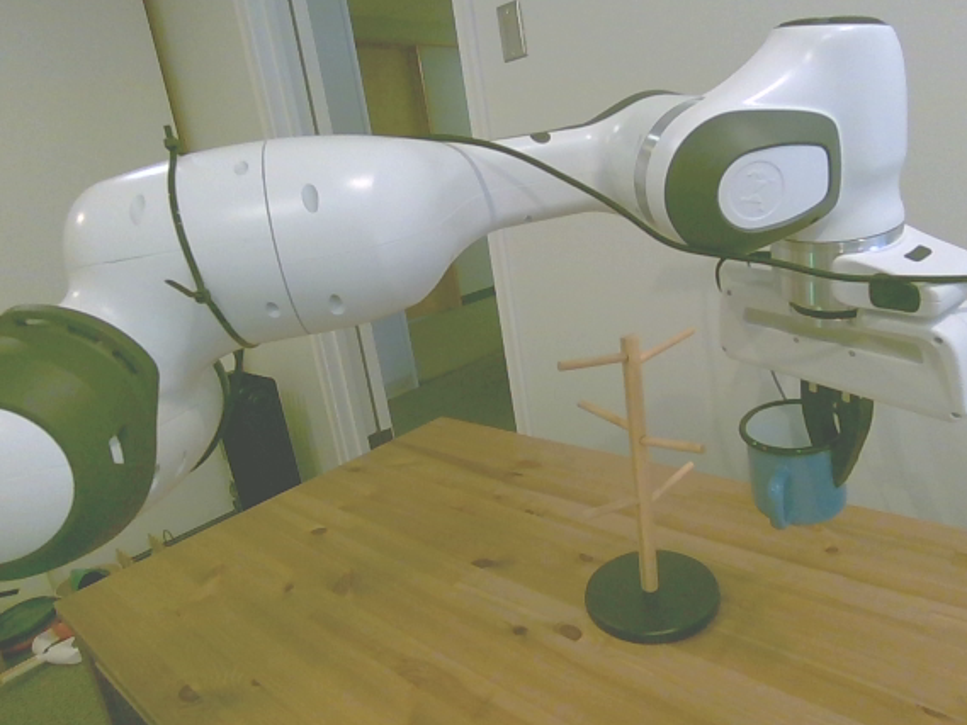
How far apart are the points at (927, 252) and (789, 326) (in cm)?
11.2
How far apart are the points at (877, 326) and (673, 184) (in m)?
0.18
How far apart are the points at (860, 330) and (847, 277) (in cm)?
5.4
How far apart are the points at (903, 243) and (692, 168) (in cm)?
16.1
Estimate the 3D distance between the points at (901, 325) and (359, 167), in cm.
34.6
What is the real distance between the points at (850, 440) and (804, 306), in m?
0.12
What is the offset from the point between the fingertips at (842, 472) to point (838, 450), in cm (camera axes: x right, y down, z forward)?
-1.2, -2.1, -2.0
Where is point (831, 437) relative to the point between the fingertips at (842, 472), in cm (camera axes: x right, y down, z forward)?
-1.7, -3.2, -2.0
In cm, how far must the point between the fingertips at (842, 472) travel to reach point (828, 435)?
4.2
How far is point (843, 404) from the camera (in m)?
0.51
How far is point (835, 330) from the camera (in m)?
0.48
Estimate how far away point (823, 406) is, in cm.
52.3
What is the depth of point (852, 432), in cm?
51.1
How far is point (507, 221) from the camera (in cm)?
47.4
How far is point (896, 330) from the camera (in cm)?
44.3
